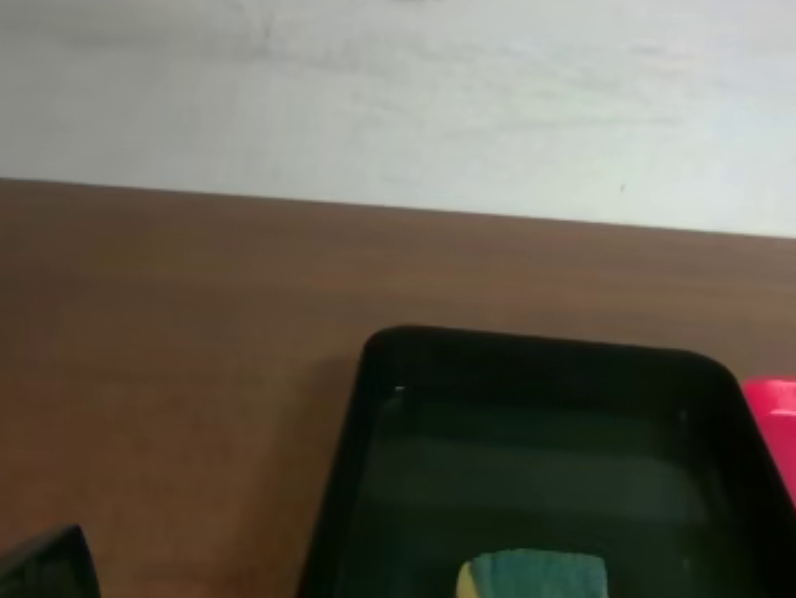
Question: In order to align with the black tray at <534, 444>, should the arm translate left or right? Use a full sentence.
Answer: The side of the gripper that the black tray at <534, 444> is on is the right.

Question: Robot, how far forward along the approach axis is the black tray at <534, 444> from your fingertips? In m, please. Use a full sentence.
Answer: Counting only the direction the gripper points, the black tray at <534, 444> is ahead of the jaw tips by 0.232 m.

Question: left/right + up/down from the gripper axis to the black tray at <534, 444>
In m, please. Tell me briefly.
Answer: Move the gripper 0.038 m right and 0.157 m down.

